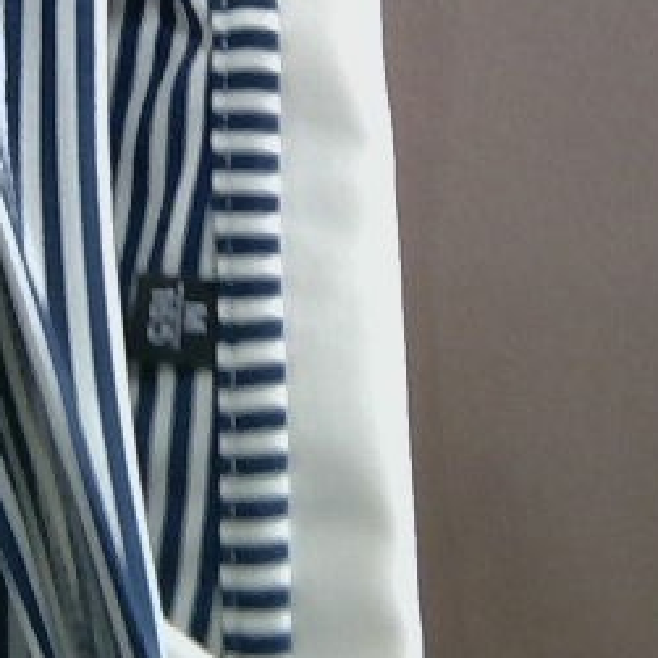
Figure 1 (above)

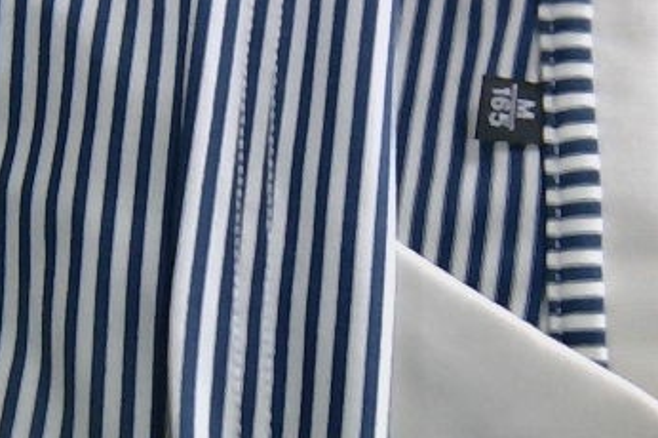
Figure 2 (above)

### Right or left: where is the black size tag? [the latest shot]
right

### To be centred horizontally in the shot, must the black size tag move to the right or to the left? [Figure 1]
right

